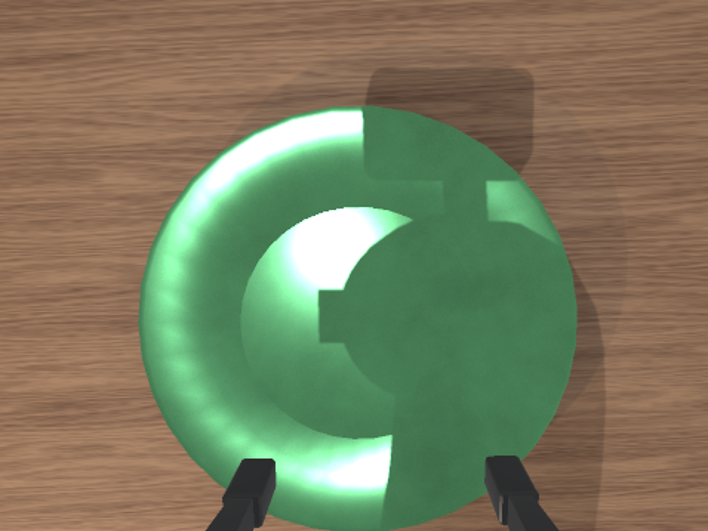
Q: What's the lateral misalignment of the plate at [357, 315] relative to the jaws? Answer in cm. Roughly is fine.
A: 1 cm left
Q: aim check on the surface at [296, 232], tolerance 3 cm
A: no
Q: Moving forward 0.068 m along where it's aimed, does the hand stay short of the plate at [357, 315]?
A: yes
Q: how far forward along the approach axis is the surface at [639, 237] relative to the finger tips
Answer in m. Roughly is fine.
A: 0.15 m
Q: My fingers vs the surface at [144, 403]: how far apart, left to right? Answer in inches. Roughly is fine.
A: 5 in left
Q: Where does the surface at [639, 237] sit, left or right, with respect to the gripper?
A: right
